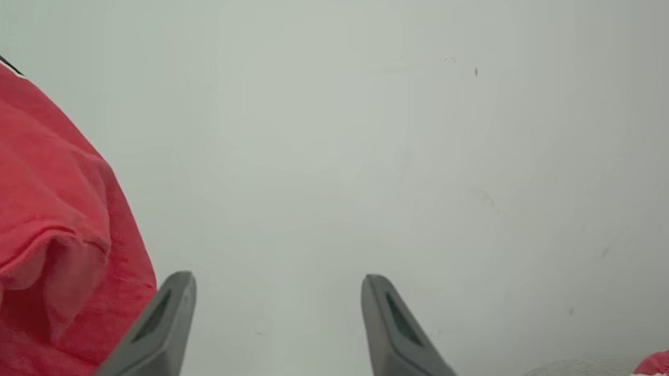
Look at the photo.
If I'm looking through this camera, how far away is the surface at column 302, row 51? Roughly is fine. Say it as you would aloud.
Five hundred ninety millimetres.
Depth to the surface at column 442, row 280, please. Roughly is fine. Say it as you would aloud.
Six hundred forty millimetres.
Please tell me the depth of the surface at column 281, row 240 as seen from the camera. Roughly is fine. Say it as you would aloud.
Six hundred fifty-four millimetres.
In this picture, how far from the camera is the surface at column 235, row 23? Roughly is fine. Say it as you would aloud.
Five hundred ninety-two millimetres.
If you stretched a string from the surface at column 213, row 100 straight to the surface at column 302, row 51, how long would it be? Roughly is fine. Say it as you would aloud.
One hundred forty-three millimetres.
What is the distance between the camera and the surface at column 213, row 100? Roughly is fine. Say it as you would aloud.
Six hundred eighteen millimetres.
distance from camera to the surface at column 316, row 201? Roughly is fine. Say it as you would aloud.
Six hundred thirty-three millimetres.
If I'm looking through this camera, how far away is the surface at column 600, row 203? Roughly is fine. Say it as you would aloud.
Five hundred eighty-nine millimetres.
